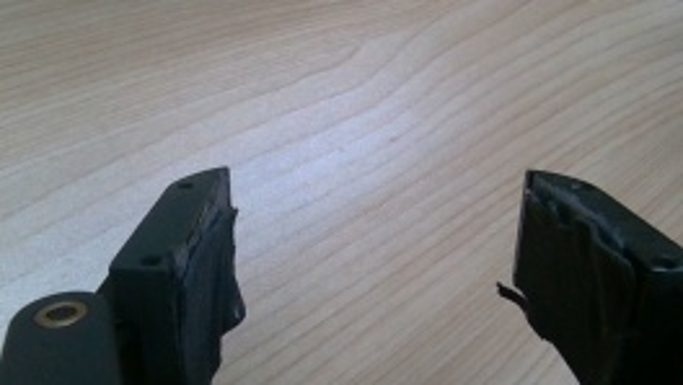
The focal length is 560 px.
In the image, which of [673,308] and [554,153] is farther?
[554,153]

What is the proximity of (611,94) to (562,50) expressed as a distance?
28mm

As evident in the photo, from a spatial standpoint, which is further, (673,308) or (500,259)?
(500,259)

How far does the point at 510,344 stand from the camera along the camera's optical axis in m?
0.175

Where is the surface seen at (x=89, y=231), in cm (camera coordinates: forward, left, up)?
(14.2, 6.5, -1.0)

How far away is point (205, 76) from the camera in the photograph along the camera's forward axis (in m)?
0.172

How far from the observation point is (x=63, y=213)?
141mm

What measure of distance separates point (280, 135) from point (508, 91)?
9.6cm

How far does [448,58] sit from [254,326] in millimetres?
124

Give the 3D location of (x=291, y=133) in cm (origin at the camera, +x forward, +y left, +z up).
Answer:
(17.5, 1.6, 1.8)

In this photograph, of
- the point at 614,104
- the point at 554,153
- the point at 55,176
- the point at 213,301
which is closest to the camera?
the point at 213,301

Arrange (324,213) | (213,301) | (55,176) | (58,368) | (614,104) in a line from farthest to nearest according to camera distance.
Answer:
(614,104) → (324,213) → (55,176) → (213,301) → (58,368)

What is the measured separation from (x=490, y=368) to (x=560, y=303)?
0.086 metres

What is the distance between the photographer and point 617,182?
220 mm

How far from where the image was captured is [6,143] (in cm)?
14.3

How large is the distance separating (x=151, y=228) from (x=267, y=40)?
4.64 inches

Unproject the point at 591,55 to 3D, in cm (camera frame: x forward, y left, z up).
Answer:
(24.4, -10.6, 5.8)

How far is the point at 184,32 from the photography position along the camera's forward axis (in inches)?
6.88

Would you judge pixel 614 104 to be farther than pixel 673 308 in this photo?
Yes

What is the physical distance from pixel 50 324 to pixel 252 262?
0.089 metres

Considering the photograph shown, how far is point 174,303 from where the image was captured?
0.072 m

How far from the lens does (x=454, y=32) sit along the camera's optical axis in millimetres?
218

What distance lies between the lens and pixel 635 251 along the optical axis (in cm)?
7.5
